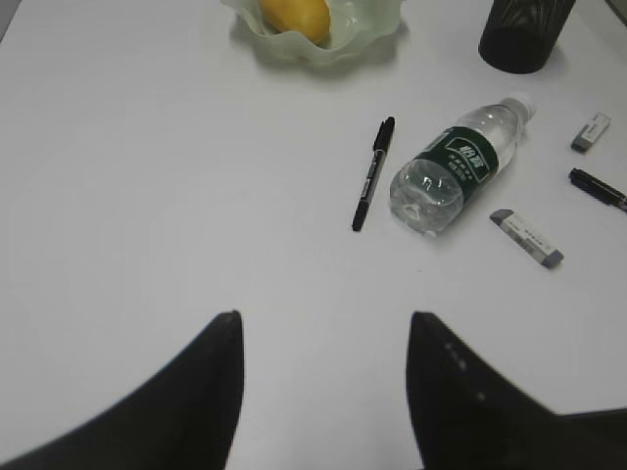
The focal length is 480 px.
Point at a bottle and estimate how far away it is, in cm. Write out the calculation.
Pixel: (432, 188)
Edges: (441, 135), (487, 181)
Size in the image = √((487 - 441)² + (181 - 135)²) = 65 px
True size ≈ 5.4 cm
Depth = focal length × true size / size in the image = 480 × 5.4 / 65 = 39.9 cm
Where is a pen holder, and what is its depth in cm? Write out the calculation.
Pixel: (523, 28)
Edges: (489, 17), (555, 41)
Size in the image = √((555 - 489)² + (41 - 17)²) = 70 px
True size ≈ 7.3 cm
Depth = focal length × true size / size in the image = 480 × 7.3 / 70 = 50.1 cm
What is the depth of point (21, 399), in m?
0.326
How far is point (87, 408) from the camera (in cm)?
32.4
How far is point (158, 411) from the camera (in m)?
0.076
